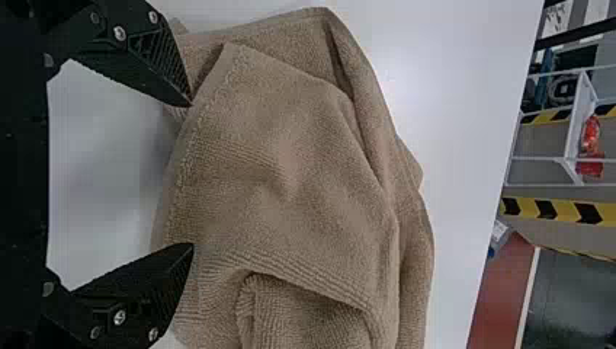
Input: Could you check which is nearer to the camera, the spot at pixel (343, 223) or the spot at pixel (480, 15)?
Output: I'd say the spot at pixel (343, 223).
Input: which one closer to camera, the spot at pixel (180, 189) or the spot at pixel (273, 70)?
Output: It's the spot at pixel (180, 189).
Input: Distance of the spot at pixel (273, 70) relative to the spot at pixel (480, 15)?
Output: I get 0.346 m.
Input: is the spot at pixel (472, 74) behind the spot at pixel (291, 236) depth-wise
(yes/no)
Output: yes
Input: In this picture, how far from the camera is the spot at pixel (266, 57)?
Output: About 0.227 m.
Input: I want to know how far the spot at pixel (472, 74) is from the spot at pixel (266, 57).
Output: About 0.310 m.
